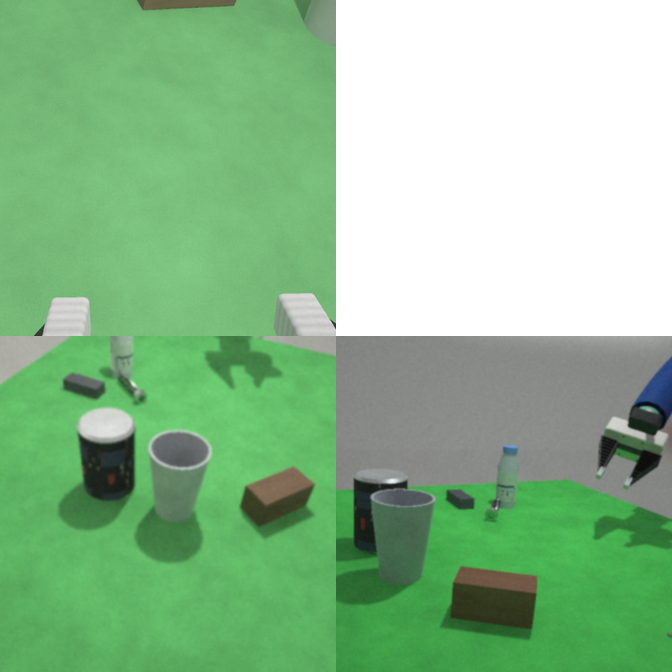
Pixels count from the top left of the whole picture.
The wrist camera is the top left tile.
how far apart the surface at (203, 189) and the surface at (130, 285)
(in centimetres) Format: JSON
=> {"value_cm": 7.6}
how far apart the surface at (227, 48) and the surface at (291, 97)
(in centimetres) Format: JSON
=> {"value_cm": 6.5}
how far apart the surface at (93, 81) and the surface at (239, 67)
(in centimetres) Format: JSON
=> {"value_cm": 11.7}
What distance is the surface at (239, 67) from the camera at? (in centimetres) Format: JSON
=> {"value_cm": 34.0}
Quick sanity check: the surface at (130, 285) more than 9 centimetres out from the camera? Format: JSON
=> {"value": true}
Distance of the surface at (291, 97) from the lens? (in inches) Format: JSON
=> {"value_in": 13.0}
